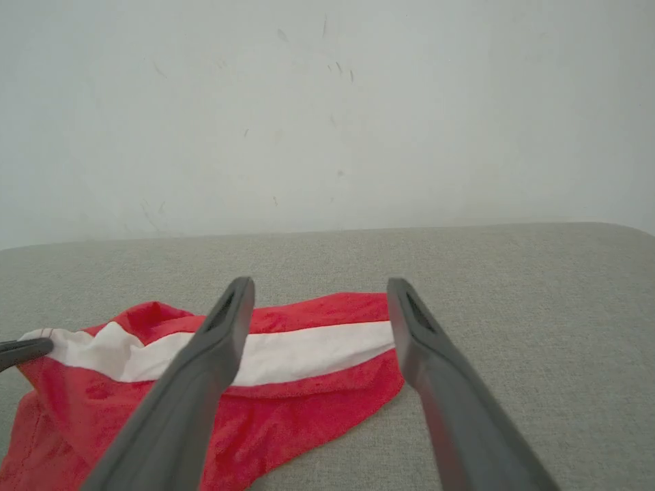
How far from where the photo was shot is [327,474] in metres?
0.207

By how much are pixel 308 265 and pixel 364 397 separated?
0.637ft

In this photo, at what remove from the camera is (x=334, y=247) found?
0.436 meters

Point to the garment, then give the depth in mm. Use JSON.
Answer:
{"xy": [297, 354], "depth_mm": 227}

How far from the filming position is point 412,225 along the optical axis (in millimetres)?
636

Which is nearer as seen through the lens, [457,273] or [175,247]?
[457,273]

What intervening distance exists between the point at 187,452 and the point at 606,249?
506mm

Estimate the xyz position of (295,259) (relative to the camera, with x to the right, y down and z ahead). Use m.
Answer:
(-0.041, 0.017, 0.414)

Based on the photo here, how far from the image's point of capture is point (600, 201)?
23.12 inches

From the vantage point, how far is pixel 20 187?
0.645 metres

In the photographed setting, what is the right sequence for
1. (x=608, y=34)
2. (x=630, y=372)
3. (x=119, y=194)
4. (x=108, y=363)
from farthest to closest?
(x=119, y=194) > (x=608, y=34) > (x=630, y=372) > (x=108, y=363)

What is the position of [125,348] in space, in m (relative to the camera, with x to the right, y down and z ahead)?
(-0.135, 0.069, 0.222)

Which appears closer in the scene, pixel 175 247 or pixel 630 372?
pixel 630 372

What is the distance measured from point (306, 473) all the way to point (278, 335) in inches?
3.43

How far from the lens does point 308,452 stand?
8.57 inches

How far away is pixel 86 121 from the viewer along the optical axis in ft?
1.850

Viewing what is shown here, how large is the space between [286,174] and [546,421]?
1.627 feet

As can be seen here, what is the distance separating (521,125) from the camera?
1.729 ft
